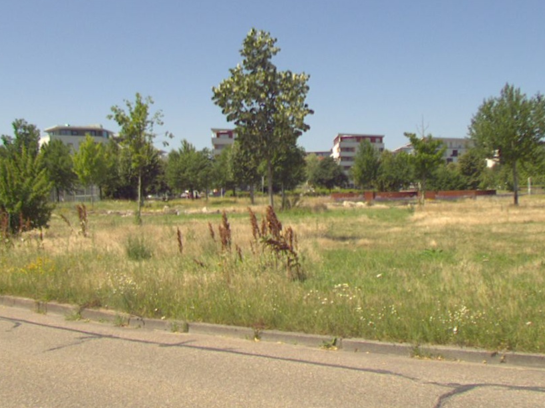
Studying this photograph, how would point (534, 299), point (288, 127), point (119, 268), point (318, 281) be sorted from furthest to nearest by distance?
point (288, 127), point (119, 268), point (318, 281), point (534, 299)

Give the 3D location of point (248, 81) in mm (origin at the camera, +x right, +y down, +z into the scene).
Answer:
(-672, -3231, 17935)

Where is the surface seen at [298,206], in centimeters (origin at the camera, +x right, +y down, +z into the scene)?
(167, 13, 4484)

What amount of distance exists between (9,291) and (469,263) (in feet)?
26.2

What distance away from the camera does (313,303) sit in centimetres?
886

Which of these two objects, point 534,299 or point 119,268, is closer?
point 534,299

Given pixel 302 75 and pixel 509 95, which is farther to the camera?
pixel 509 95

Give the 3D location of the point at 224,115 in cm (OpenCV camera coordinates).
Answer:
(-140, -248, 1900)

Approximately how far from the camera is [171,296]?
8.93 meters

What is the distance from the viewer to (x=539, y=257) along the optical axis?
13.5 meters

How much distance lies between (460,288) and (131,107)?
22.4 m

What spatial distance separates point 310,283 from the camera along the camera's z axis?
10.3 meters

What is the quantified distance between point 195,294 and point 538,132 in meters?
36.6

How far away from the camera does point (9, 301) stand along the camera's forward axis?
10217 mm

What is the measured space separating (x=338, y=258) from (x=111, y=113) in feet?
57.4

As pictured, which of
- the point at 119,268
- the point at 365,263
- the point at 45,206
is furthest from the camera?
the point at 45,206

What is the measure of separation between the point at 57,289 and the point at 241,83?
952 centimetres

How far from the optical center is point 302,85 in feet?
60.3

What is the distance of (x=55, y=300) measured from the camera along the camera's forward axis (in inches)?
385

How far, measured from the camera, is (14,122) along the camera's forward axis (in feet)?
218

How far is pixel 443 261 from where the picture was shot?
43.7ft

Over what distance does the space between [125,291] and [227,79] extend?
10616 mm

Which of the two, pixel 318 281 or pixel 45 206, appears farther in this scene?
pixel 45 206
